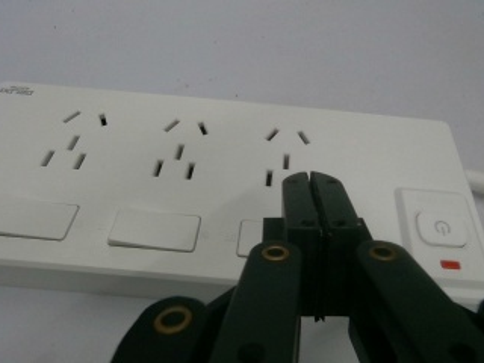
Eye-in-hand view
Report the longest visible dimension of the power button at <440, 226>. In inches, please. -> ~0.7 inches
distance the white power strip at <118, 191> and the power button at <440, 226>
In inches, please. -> ~4.7 inches
